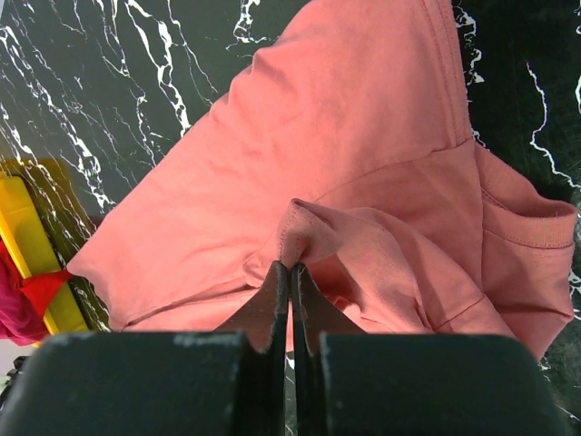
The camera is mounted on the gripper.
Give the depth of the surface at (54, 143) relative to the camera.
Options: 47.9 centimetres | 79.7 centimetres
47.9 centimetres
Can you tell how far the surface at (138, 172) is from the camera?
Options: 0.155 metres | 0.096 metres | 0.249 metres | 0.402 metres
0.402 metres
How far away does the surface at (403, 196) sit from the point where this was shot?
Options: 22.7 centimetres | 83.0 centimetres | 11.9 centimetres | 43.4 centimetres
22.7 centimetres
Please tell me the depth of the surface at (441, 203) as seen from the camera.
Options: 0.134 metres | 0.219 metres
0.219 metres
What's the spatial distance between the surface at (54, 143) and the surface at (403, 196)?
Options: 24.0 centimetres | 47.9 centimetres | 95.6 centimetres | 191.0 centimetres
47.9 centimetres
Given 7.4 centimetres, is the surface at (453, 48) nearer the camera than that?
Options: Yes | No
No
